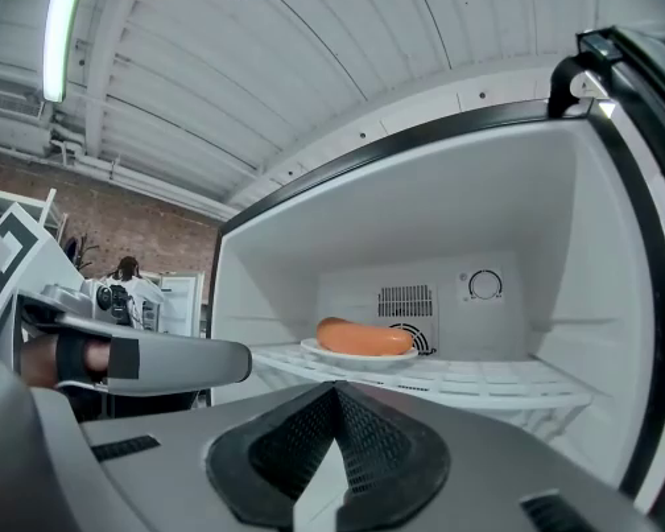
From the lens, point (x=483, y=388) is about 0.10 meters away.
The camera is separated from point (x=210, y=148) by 1.82 meters.
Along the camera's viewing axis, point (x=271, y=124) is 1.66 meters out.
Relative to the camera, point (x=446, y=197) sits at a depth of 0.14 meters.
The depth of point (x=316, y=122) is 1.66 meters.
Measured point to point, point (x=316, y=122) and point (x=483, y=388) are 2.12 meters apart.
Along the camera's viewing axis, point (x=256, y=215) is 0.21 meters out.
